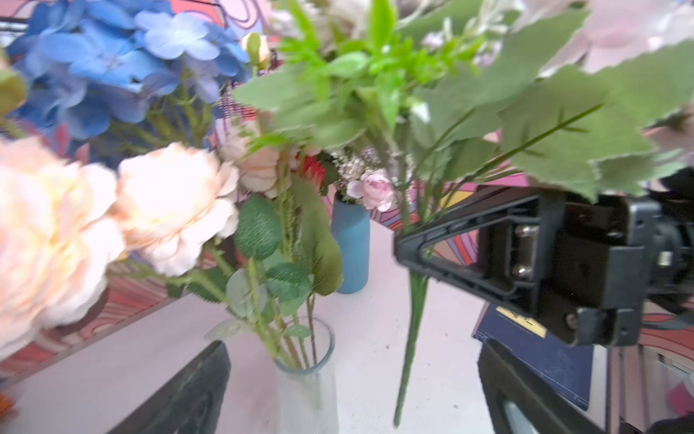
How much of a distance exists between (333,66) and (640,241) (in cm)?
14.2

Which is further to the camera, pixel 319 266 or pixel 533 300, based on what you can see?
pixel 319 266

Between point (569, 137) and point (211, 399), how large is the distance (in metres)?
0.152

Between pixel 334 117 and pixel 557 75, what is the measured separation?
7.9cm

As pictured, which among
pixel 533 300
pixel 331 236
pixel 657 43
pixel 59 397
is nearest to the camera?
pixel 657 43

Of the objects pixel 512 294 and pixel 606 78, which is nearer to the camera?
pixel 606 78

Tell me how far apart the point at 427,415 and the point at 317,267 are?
304 mm

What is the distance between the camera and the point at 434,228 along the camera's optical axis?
5.65 inches

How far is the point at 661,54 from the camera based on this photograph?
6.7cm

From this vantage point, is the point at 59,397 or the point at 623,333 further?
the point at 59,397

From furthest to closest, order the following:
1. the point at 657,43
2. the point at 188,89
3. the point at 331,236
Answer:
the point at 331,236 > the point at 188,89 > the point at 657,43

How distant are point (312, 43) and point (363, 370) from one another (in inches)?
19.17

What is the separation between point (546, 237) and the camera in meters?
0.134

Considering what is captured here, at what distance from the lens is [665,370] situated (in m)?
0.482

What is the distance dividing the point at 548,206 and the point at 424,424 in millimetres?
404

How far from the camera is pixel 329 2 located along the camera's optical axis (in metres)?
0.085

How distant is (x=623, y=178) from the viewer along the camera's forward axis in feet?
0.336

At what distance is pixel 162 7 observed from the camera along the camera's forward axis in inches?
7.05

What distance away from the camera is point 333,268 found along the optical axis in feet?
0.976

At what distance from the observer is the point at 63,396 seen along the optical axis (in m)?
0.417

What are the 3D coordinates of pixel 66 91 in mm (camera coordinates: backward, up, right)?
(-152, 67, -160)

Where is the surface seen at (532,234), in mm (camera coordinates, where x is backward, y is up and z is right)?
(-135, -9, 98)

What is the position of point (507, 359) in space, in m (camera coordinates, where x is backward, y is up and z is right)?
(-0.078, -0.040, 0.048)
